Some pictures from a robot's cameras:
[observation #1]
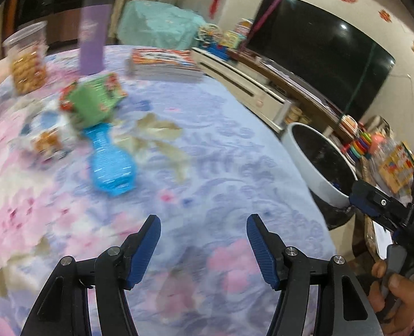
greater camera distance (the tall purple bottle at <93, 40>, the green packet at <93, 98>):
The tall purple bottle.
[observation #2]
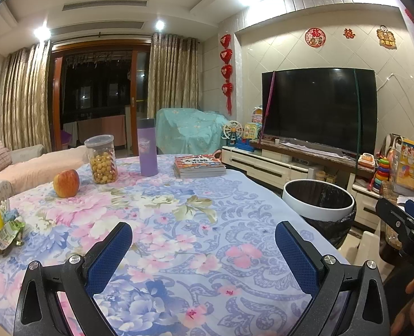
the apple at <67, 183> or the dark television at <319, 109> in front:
The apple.
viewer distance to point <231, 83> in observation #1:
140 cm.
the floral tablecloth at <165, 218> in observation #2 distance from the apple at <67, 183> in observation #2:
32 cm.
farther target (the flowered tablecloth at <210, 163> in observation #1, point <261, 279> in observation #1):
The flowered tablecloth at <210, 163> in observation #1.
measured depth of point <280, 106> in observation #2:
157 cm.
